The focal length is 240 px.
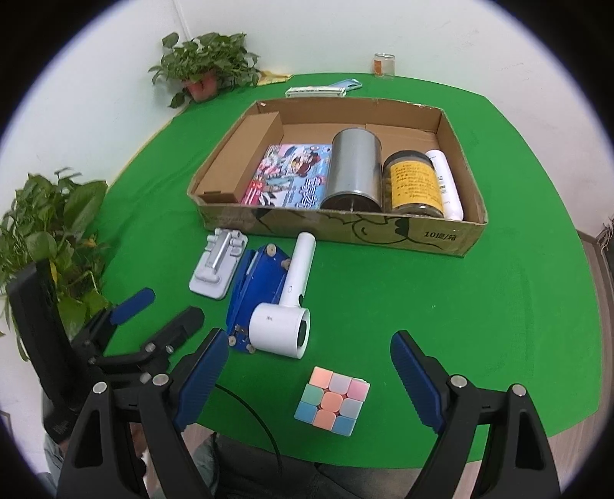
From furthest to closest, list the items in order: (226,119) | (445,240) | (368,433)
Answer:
(226,119) → (445,240) → (368,433)

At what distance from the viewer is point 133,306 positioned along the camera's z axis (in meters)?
0.190

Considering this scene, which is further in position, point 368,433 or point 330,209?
point 330,209

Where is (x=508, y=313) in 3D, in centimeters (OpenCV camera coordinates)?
(30.0, 7.5, 25.2)

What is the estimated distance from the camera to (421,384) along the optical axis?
0.075 meters

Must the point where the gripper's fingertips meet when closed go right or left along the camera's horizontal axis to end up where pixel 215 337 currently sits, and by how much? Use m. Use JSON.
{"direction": "left", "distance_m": 0.044}

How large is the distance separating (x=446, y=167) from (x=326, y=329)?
32.8 centimetres

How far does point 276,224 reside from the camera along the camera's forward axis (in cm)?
33.4

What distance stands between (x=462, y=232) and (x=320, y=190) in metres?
0.216

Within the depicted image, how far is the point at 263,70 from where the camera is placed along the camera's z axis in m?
0.788

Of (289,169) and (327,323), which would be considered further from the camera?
(289,169)

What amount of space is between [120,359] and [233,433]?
205 mm

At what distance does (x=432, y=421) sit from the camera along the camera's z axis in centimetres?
6.1

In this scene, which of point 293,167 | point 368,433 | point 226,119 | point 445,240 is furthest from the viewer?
point 226,119

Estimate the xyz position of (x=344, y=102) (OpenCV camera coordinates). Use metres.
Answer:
(0.082, -0.371, 0.446)

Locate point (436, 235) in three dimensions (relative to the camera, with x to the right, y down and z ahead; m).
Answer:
(0.169, -0.037, 0.278)

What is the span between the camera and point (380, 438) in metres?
0.212

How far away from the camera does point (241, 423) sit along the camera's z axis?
0.240 metres

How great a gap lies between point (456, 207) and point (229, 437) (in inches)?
17.66

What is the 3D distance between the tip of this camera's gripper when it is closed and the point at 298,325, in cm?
11.5

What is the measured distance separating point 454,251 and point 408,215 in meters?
0.106

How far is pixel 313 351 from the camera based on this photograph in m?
0.277

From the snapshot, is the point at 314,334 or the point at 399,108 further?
the point at 399,108

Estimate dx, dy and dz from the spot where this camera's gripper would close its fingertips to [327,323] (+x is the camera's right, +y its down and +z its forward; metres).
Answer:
(0.022, 0.039, 0.162)

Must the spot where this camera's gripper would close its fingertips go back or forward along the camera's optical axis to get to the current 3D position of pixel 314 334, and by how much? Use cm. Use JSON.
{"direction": "forward", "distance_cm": 15.7}

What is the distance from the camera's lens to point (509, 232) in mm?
312

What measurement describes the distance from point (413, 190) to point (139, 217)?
580 millimetres
